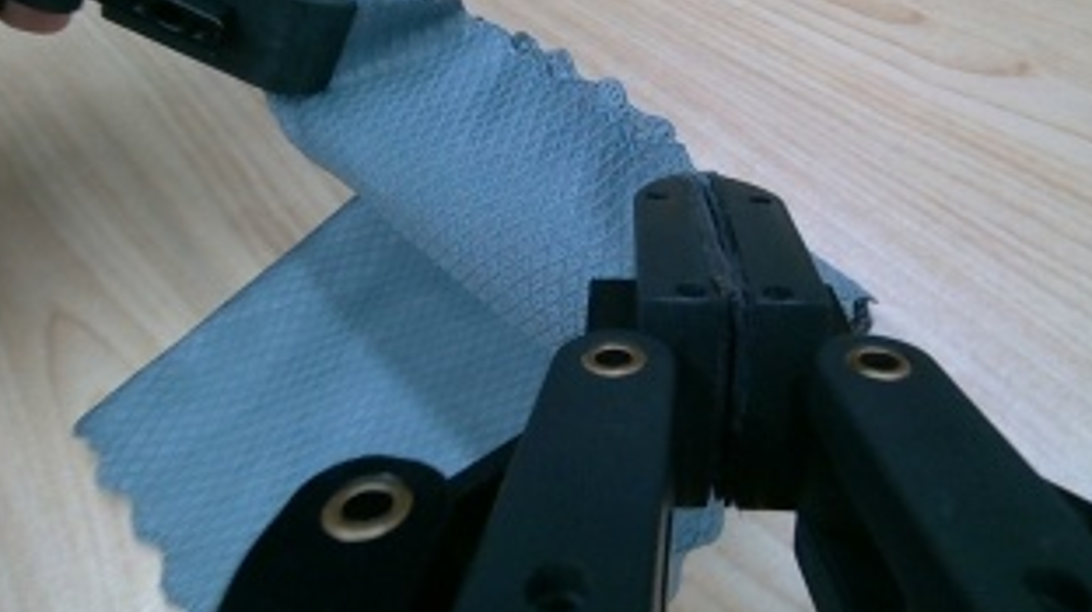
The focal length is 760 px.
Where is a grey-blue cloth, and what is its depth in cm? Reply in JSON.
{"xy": [376, 351], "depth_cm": 17.4}
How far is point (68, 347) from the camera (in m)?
0.185
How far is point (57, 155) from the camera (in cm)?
22.5
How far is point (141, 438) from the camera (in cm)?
16.6
